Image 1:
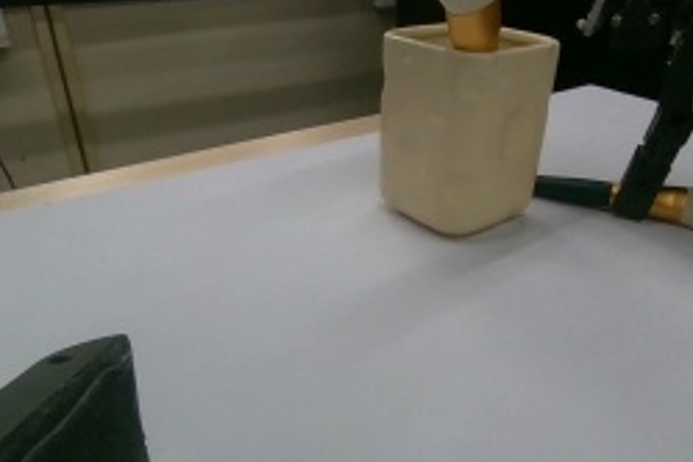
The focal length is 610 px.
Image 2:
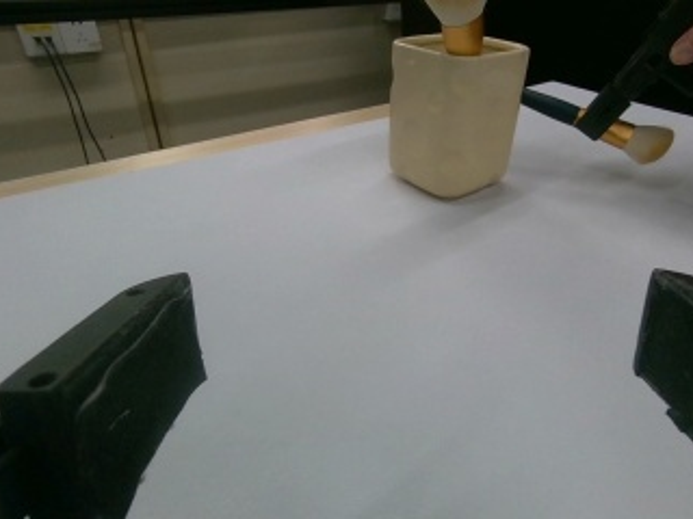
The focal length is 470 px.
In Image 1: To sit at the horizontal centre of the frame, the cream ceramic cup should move left.
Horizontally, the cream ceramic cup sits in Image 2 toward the right.
